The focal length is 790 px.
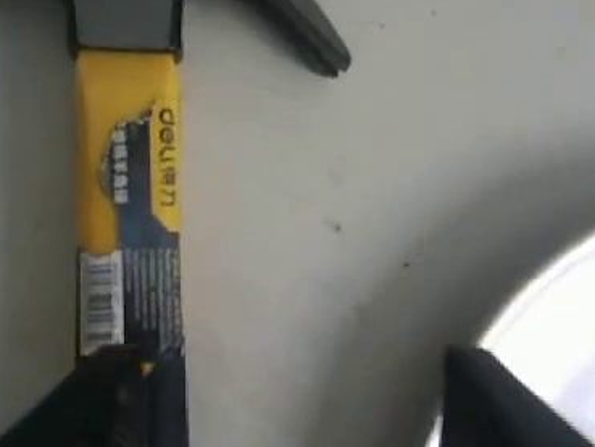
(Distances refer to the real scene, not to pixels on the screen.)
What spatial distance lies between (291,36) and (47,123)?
65mm

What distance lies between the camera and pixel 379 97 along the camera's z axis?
8.27 inches

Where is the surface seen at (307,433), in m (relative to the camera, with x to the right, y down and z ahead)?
(0.002, 0.053, 0.204)

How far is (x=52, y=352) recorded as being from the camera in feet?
0.628

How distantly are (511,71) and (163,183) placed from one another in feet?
0.332

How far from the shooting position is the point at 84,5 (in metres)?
0.178

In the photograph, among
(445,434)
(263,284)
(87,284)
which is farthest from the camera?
(263,284)

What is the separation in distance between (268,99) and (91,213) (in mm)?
55

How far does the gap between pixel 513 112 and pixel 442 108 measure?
0.020 m

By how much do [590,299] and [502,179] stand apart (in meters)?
0.039

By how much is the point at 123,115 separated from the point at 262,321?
2.45 inches

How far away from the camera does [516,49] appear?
0.218 meters

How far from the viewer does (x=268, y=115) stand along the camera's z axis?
20.4 centimetres

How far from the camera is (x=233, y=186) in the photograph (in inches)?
7.94

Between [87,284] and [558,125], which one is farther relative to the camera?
[558,125]

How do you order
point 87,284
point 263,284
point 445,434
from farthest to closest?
1. point 263,284
2. point 87,284
3. point 445,434

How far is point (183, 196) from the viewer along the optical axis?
7.83 inches

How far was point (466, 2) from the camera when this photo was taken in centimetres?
21.5

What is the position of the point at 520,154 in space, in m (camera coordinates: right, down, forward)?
(0.061, -0.019, 0.218)

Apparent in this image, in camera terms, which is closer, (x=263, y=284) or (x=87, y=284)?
(x=87, y=284)

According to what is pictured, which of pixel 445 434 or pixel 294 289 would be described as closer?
pixel 445 434

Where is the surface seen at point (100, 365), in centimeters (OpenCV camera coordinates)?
(-2.6, 1.9, 10.7)

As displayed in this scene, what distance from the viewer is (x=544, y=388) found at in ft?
0.705
